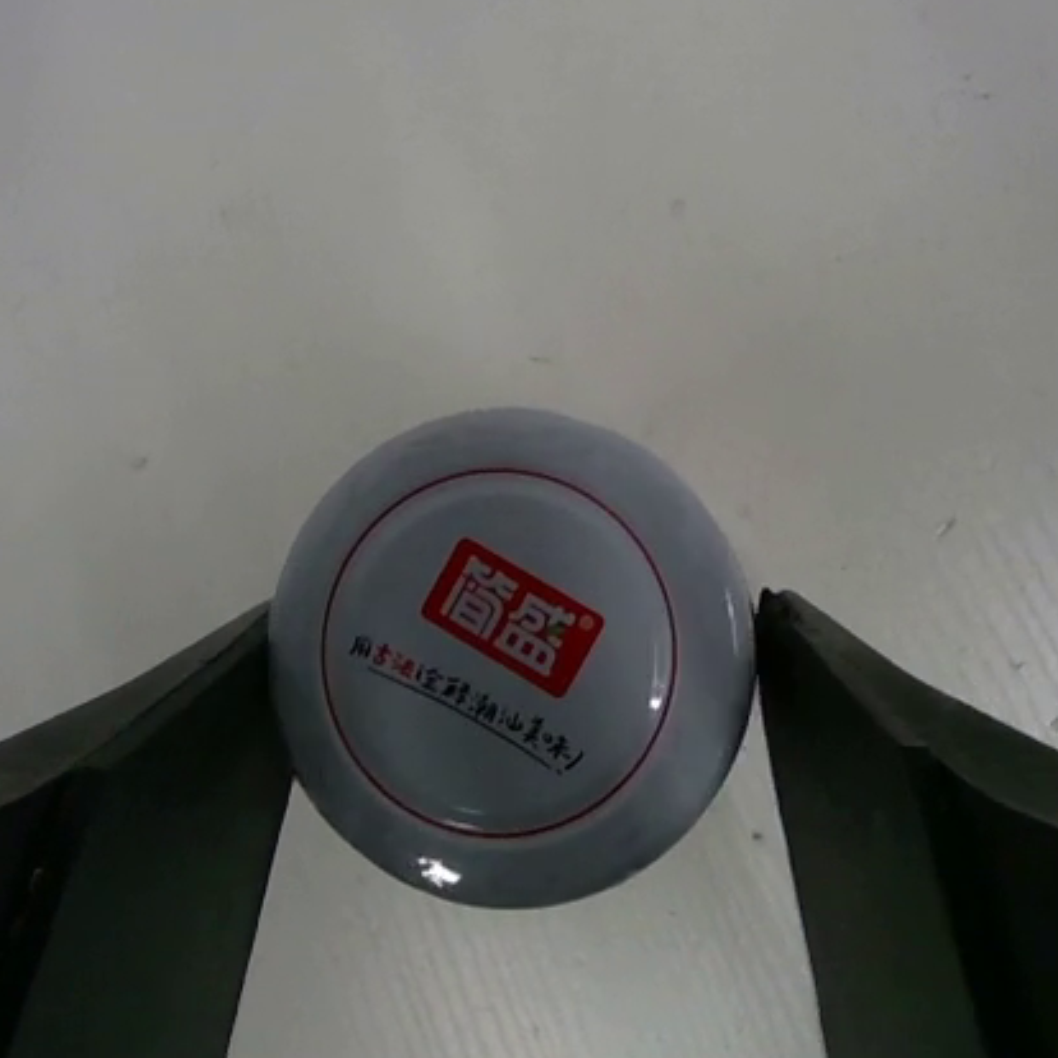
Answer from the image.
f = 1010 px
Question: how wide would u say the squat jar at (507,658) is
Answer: The true width of the squat jar at (507,658) is 0.058 m.

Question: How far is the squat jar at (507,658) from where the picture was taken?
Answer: From where the picture was taken, the squat jar at (507,658) is about 0.119 m away.

